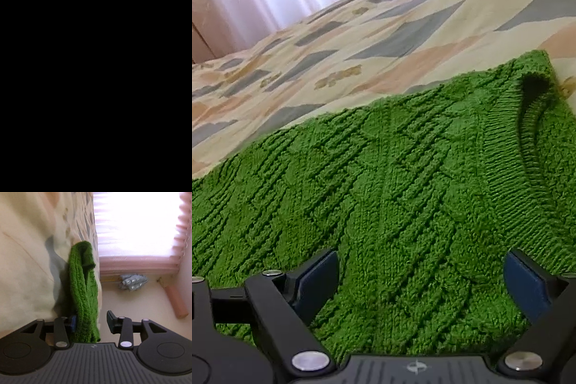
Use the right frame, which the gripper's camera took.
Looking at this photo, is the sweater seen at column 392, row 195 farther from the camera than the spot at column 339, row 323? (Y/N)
Y
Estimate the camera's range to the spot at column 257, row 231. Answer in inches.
~10.8 in
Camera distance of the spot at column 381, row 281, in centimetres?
~18.6 cm
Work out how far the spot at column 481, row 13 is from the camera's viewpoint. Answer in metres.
~0.475 m
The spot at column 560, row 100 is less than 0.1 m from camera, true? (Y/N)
N
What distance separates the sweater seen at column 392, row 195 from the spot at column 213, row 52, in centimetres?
~226.8 cm
